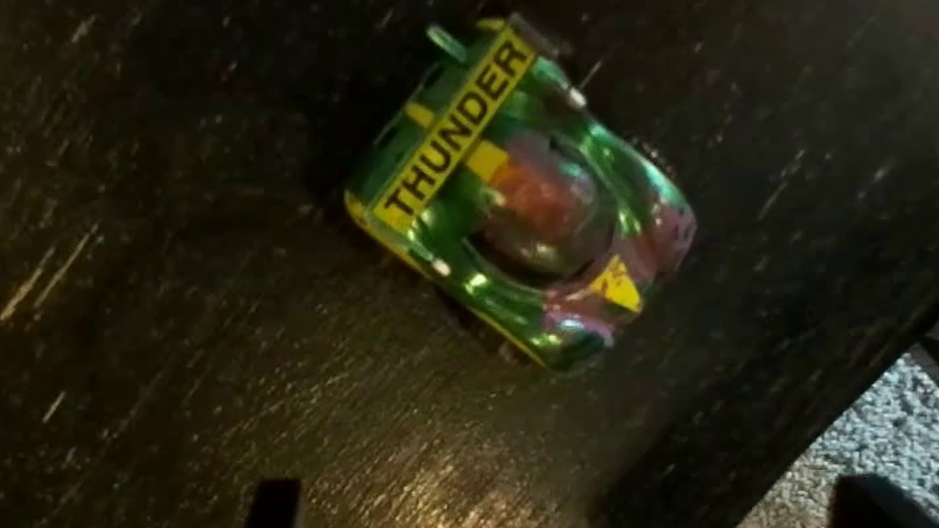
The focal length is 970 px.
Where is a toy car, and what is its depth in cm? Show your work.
Position in the image: (501, 191)
Endpoints: (409, 98), (654, 287)
Size in pixels = √((654 − 409)² + (287 − 98)²) = 309 px
Actual size ≈ 7.1 cm
Depth = focal length × actual size ÷ size in pixels = 970 × 7.1 ÷ 309 = 22.3 cm
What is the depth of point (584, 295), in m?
0.221
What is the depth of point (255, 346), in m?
0.252
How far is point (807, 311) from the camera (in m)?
0.268
